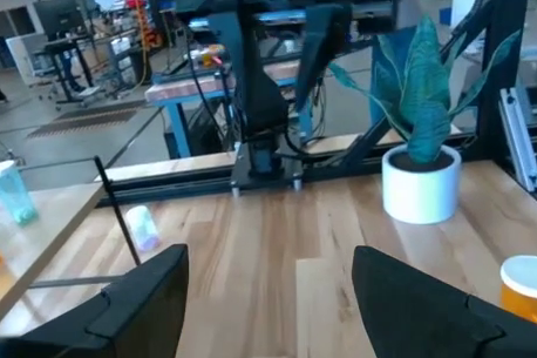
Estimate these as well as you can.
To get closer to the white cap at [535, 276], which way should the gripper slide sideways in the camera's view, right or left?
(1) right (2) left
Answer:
1
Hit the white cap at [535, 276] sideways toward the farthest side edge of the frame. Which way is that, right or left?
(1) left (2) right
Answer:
1
